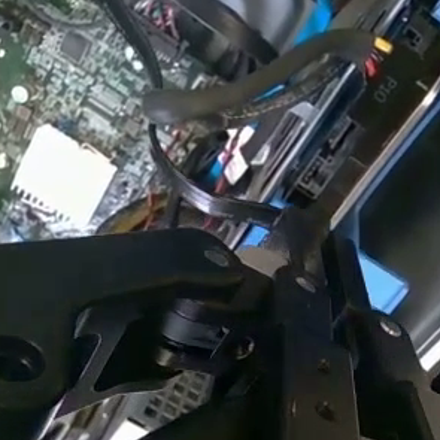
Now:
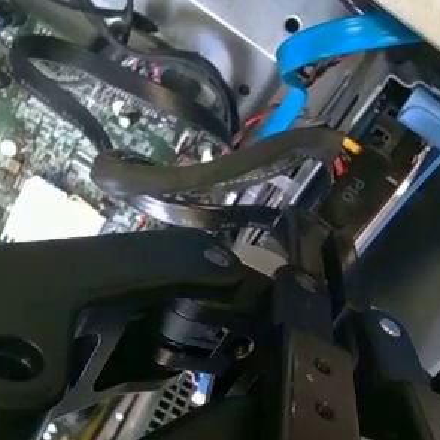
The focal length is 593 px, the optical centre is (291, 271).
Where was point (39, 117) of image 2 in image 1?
[50, 63]
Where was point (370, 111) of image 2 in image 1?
[402, 11]
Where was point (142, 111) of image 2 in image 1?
[155, 55]
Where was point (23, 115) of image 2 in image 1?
[33, 61]
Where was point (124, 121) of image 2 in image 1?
[138, 65]
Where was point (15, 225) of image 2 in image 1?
[25, 175]
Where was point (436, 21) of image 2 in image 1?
out of view
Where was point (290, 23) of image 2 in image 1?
out of view
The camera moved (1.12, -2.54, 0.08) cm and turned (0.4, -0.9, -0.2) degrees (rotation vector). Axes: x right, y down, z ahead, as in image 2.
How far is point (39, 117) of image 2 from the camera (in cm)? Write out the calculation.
In image 1: (50, 63)
Lens distortion: small
Without the rotation = (50, 63) rotated by (-0.4, 0.9, 0.2) degrees = (62, 68)
Parallax in y = 68 - 117 = -49 px
Pixels from centre = 68 - 271 = -203 px
Depth = (focal length * move down - pixels from centre * move ahead) / parallax = (593 * (-2.54) - (-203) * 0.08) / (-49) = (-1506.22 - (-16.24)) / (-49) = -1489.98 / (-49) = 30.4 cm
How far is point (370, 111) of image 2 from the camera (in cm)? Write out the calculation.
In image 1: (402, 11)
Lens distortion: small
Without the rotation = (402, 11) rotated by (-0.4, 0.9, 0.2) degrees = (412, 16)
Parallax in y = 16 - 111 = -95 px
Pixels from centre = 16 - 271 = -255 px
Depth = (focal length * move down - pixels from centre * move ahead) / parallax = (593 * (-2.54) - (-255) * 0.08) / (-95) = (-1506.22 - (-20.4)) / (-95) = -1485.82 / (-95) = 15.6 cm
